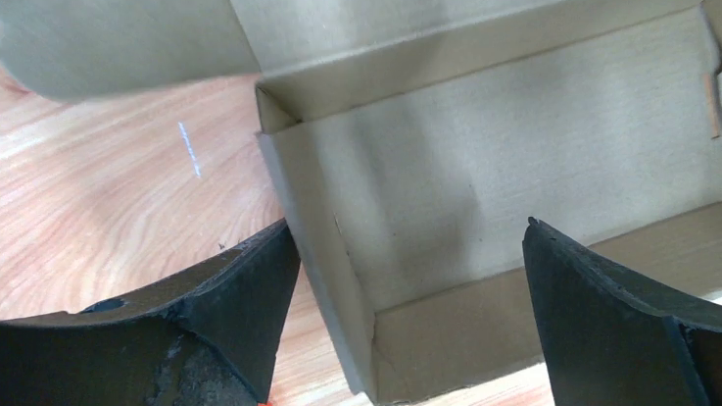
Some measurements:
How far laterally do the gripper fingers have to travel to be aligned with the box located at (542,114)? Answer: right 2.2 inches
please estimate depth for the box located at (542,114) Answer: about 7.1 inches
